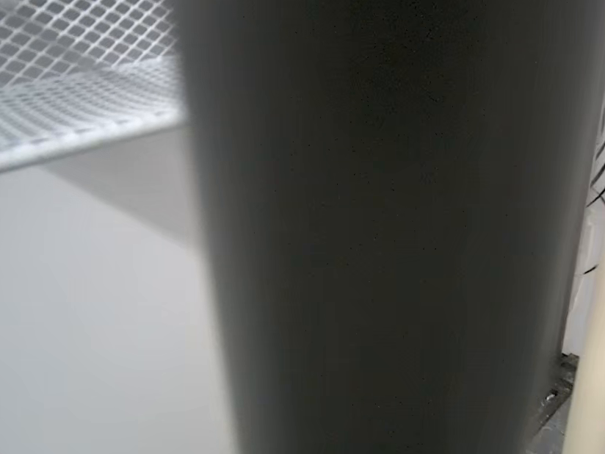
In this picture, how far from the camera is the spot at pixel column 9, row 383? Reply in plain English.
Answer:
The spot at pixel column 9, row 383 lies at roughly 21.7 cm from the camera.
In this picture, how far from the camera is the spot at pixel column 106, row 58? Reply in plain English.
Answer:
The spot at pixel column 106, row 58 lies at roughly 17.1 cm from the camera.
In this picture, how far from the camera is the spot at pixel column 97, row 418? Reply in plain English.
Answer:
The spot at pixel column 97, row 418 lies at roughly 24.3 cm from the camera.
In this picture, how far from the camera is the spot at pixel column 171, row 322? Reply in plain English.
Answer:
The spot at pixel column 171, row 322 lies at roughly 25.7 cm from the camera.
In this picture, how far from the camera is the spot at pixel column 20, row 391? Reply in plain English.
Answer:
The spot at pixel column 20, row 391 lies at roughly 22.0 cm from the camera.
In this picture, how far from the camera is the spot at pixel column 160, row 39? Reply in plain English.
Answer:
The spot at pixel column 160, row 39 lies at roughly 17.9 cm from the camera.
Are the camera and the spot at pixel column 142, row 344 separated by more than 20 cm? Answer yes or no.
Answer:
Yes.
